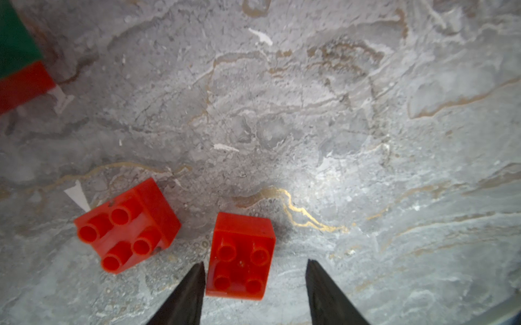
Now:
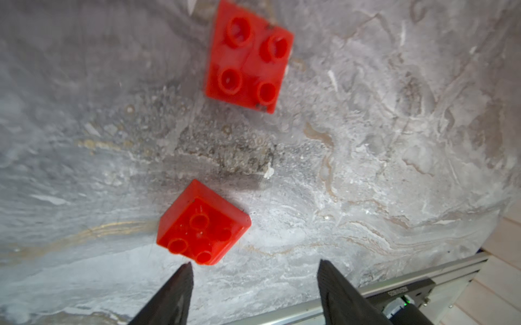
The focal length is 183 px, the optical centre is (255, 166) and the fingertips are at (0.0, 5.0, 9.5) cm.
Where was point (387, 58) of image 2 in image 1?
[267, 71]
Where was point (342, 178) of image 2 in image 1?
[330, 206]
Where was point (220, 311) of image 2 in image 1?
out of view
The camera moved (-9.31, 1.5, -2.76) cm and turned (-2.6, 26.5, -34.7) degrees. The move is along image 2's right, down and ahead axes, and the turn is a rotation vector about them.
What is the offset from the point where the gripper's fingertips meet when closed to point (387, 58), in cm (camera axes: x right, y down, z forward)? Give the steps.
Match in image 1: (267, 71)
Lens distortion: small
Without the rotation = (267, 71) rotated by (2.6, -26.5, 34.7) degrees = (242, 59)
Shift in x = 242 - 387 = -145 px
Pixels from centre = 242 - 255 = -13 px
Depth = (focal length * move right - pixels from centre * move ahead) / shift = (183 * (-9.31) - (-13) * (-2.76)) / (-145) = (-1703.73 - 35.88) / (-145) = -1739.61 / (-145) = 12.0 cm
Right of the camera ~ 8.7 cm
Down from the camera ~ -6.7 cm
From the fingertips = (right, down, depth) - fingertips = (8.7, -6.7, 12.0) - (0.0, 5.0, 9.5) = (8.7, -11.7, 2.5) cm
If I closed now, would that point be between the fingertips? no
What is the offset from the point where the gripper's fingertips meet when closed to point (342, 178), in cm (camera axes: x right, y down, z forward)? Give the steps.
Match in image 1: (330, 206)
Lens distortion: small
Without the rotation = (330, 206) rotated by (2.6, -26.5, 34.7) degrees = (215, 205)
Shift in x = 215 - 342 = -127 px
Pixels from centre = 215 - 255 = -40 px
Depth = (focal length * move right - pixels from centre * move ahead) / shift = (183 * (-9.31) - (-40) * (-2.76)) / (-127) = (-1703.73 - 110.4) / (-127) = -1814.13 / (-127) = 14.3 cm
Right of the camera = (x - centre x) * depth / focal length = (342 - 255) * 14.3 / 183 = 6.8 cm
Down from the camera = (y - centre y) * depth / focal length = (178 - 166) * 14.3 / 183 = 0.9 cm
From the fingertips = (right, down, depth) - fingertips = (6.8, 0.9, 14.3) - (0.0, 5.0, 9.5) = (6.8, -4.1, 4.8) cm
If I closed now, would that point be between the fingertips? no
